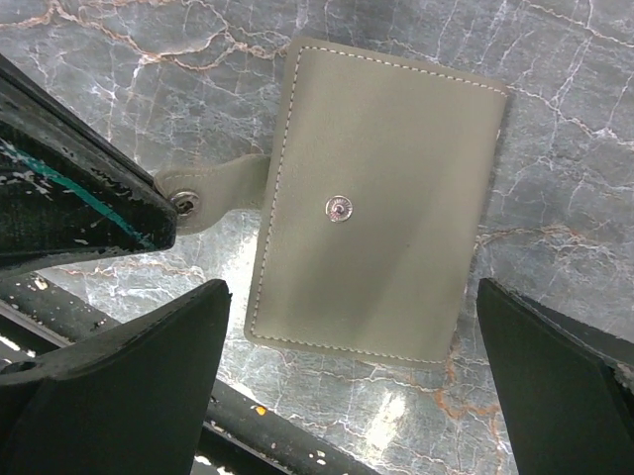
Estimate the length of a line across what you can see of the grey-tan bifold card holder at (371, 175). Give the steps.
True span ~ 10.4 cm
Edge pixels: (286, 347), (351, 47)
Span in the image = sqrt((351 - 286)**2 + (347 - 47)**2) = 307 px
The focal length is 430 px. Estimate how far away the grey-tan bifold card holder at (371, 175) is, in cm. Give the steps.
Distance = focal length * true span / span in the image = 430 * 10.4 / 307 = 14.6 cm
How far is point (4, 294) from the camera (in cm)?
20.4
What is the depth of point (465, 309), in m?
0.17
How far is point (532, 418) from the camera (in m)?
0.10
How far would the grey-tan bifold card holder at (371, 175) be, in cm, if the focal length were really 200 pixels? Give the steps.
Distance = focal length * true span / span in the image = 200 * 10.4 / 307 = 6.8 cm
